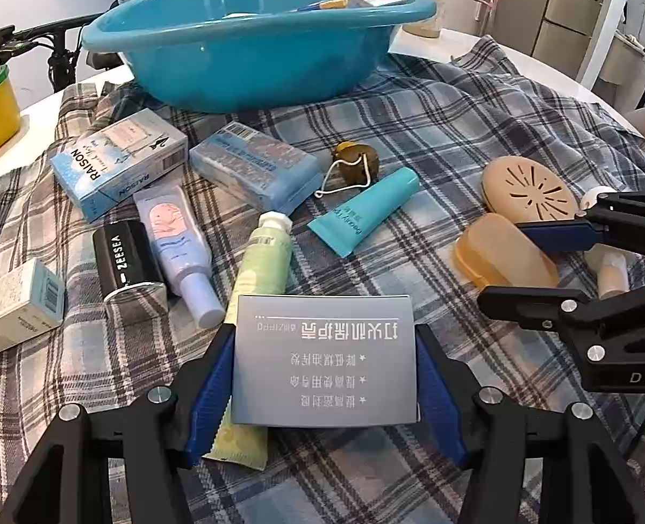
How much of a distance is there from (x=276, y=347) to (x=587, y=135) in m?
0.341

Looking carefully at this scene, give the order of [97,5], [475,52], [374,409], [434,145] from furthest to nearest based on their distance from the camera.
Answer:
[97,5]
[475,52]
[434,145]
[374,409]

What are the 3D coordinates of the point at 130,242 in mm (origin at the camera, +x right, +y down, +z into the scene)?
(-92, -8, 139)

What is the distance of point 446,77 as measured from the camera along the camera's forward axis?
290mm

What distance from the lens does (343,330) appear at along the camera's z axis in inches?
4.35

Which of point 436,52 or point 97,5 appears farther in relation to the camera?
point 97,5

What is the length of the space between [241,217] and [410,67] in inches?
10.44

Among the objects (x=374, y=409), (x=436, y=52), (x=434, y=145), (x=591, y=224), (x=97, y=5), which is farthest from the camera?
(x=97, y=5)

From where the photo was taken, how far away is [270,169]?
0.179 meters

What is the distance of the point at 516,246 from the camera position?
0.156 meters

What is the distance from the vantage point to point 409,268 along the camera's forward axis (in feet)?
0.563

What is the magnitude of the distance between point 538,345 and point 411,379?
0.312 feet

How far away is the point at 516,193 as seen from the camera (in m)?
0.188

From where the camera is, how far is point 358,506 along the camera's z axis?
103 mm

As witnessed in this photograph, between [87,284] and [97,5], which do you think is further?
[97,5]

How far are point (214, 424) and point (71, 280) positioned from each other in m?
0.126

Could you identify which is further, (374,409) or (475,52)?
(475,52)

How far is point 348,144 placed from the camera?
0.689 ft

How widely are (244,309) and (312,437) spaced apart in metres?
0.060

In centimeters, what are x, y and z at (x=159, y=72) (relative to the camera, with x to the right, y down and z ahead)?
(-12.4, -14.1, 19.7)

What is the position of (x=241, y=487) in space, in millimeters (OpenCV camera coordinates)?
(-31, 87, 103)

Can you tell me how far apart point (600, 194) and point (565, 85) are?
0.419 m

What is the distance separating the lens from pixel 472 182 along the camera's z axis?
21.3cm
